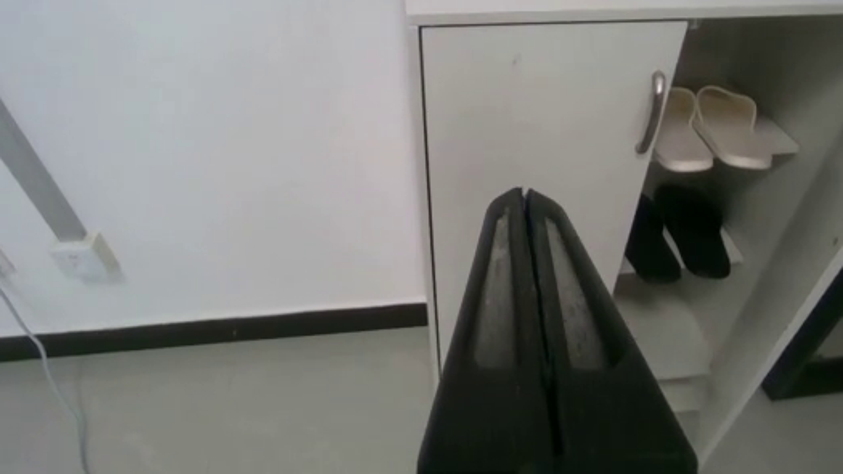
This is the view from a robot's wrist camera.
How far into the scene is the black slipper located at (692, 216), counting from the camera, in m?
About 0.914m.
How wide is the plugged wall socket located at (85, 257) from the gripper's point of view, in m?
About 0.089m.
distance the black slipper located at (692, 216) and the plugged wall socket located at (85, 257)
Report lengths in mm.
About 1063mm.
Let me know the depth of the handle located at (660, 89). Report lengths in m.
Roughly 0.524m from the viewpoint.
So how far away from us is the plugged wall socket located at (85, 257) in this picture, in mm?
I'd say 918mm.
